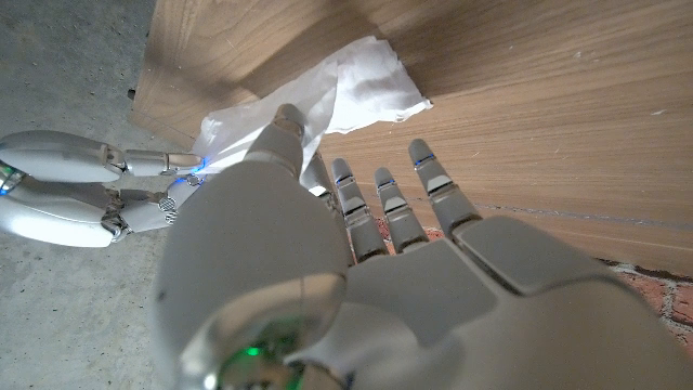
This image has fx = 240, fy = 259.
Q: Find a crumpled tissue and give the pixel. Answer "can't see it" if you can't see it.
A: column 363, row 80
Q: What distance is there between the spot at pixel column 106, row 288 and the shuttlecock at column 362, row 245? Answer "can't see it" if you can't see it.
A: can't see it
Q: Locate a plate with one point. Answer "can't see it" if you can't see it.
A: can't see it
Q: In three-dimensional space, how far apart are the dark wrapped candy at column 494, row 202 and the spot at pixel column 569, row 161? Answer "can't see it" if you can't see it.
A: can't see it
